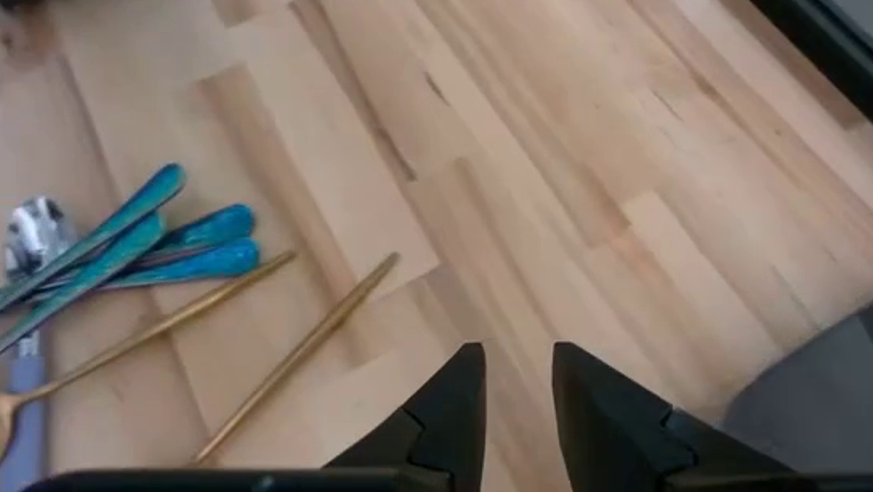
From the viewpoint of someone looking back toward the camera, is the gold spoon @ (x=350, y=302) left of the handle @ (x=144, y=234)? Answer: Yes
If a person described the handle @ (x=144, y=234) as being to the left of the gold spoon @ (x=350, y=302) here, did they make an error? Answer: No
